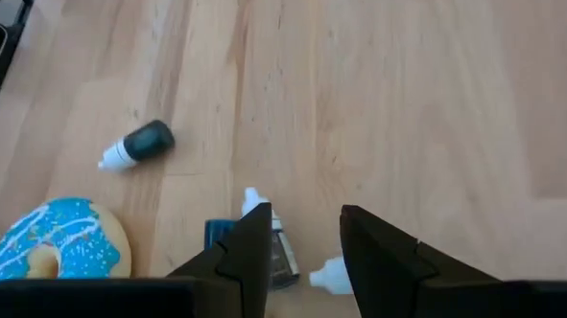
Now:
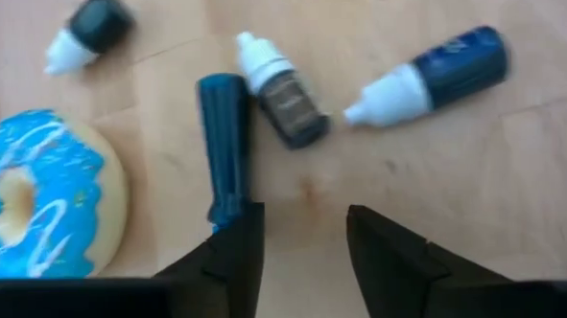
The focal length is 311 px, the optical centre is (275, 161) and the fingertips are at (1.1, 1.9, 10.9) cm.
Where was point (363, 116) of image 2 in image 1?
[322, 283]
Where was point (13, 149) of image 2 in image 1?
[55, 231]
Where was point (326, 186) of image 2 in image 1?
out of view
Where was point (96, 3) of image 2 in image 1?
[150, 130]
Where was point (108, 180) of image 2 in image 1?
[118, 273]
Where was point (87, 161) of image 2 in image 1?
[107, 257]
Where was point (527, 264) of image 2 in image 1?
out of view
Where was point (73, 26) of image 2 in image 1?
[128, 143]
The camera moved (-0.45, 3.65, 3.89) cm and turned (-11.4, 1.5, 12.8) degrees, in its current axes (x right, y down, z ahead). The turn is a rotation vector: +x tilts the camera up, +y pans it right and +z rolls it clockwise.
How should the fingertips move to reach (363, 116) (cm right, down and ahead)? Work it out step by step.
In image 1: (322, 283)
Lens distortion: small
With the camera's turn undone = (322, 283) rotated by (11.4, -1.5, -12.8) degrees = (329, 205)
Disparity in y = 205 - 116 = 89 px
Pixels from centre = 205 - 161 = 44 px
Depth = (focal length × move down - pixels from centre × move ahead) / disparity = (311 × 3.65 - 44 × 3.89) / 89 = (1135.15 - 171.16) / 89 = 963.99 / 89 = 10.8 cm
Right of the camera = (x - centre x) × depth / focal length = (363 - 275) × 10.8 / 311 = 3.1 cm
Down from the camera = (y - centre y) × depth / focal length = (116 - 161) × 10.8 / 311 = -1.6 cm
From the fingertips = (right, down, depth) - fingertips = (3.1, -1.6, 10.8) - (1.1, 1.9, 10.9) = (2.0, -3.5, -0.1) cm
Is that point where the fingertips would close? no
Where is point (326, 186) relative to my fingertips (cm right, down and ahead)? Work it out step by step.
In image 1: out of view, so can't triangulate
Depth by eye ≈ 12.2 cm
Right of the camera = (x - centre x) × depth / focal length = (326 - 275) × 12.2 / 311 = 2.0 cm
Down from the camera = (y - centre y) × depth / focal length = (186 - 161) × 12.2 / 311 = 1.0 cm
From the fingertips = (right, down, depth) - fingertips = (2.0, 1.0, 12.2) - (1.1, 1.9, 10.9) = (0.9, -0.9, 1.3) cm
Is that point where the fingertips would close? no
